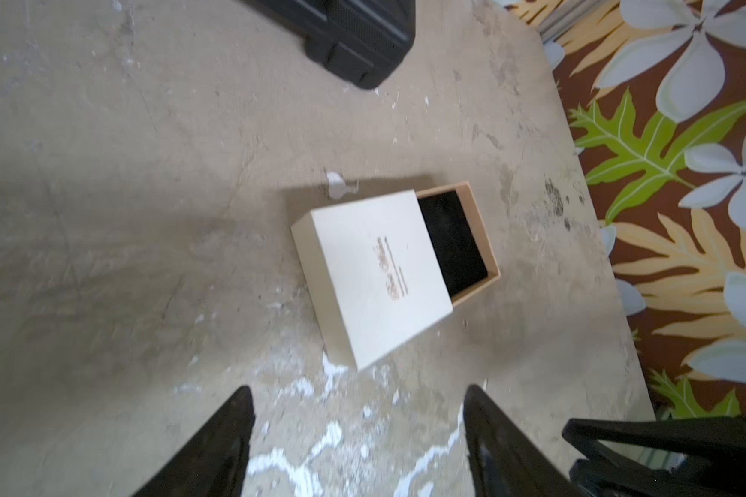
The left/right displacement of the white sleeve relative to the tool tip is one centimetre right.
Looking down the gripper's axis, the fingertips are behind the white sleeve by nine centimetres.
